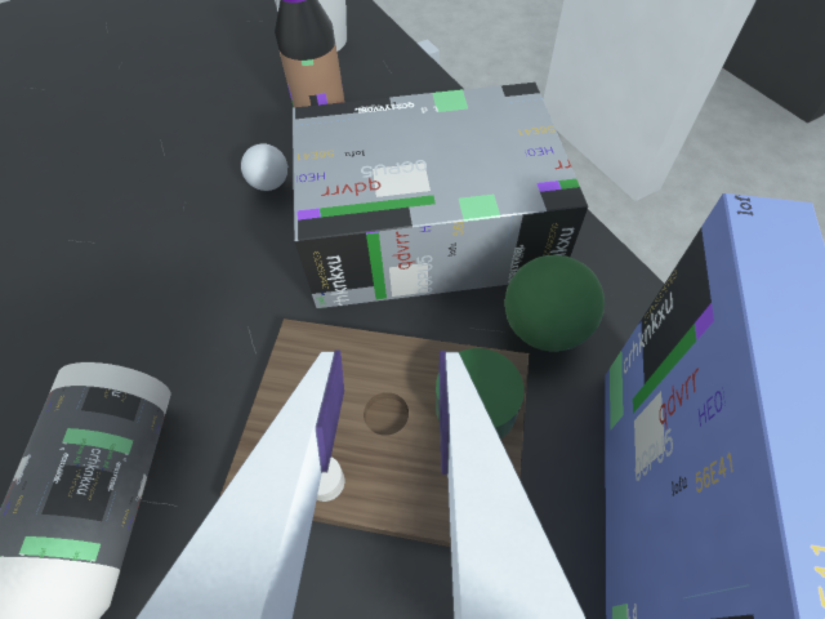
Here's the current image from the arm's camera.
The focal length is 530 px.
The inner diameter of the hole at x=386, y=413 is 0.030 meters.
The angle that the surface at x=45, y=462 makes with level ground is 4°.
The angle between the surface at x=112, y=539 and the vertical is 11°.
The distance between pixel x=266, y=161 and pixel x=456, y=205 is 0.189 meters.
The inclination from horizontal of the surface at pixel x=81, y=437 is 20°.
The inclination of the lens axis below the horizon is 57°.
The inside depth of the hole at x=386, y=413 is 0.011 meters.
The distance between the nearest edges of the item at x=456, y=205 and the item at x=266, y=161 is 0.018 meters.
